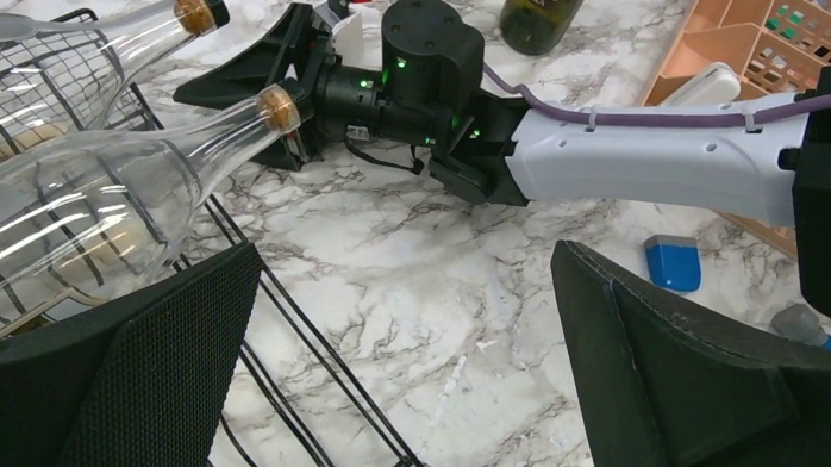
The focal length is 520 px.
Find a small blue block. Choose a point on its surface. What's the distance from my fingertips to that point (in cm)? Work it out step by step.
Where the fingertips would meet: pixel (404, 252), depth ≈ 14.9 cm
Small blue block: pixel (672, 251), depth ≈ 47.6 cm
Ahead = object depth − fingertip depth = 47.6 − 14.9 = 32.7 cm
Right of the fingertips ≈ 23.2 cm
Down from the fingertips ≈ 4.1 cm
Straight-line distance = √(ahead² + right² + down²) = √(32.7² + 23.2² + 4.1²) = 40.3 cm
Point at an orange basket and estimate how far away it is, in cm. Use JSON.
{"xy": [783, 19], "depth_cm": 58.7}
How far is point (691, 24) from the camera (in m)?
0.62
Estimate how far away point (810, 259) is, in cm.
26.9
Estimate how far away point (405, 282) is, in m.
0.45
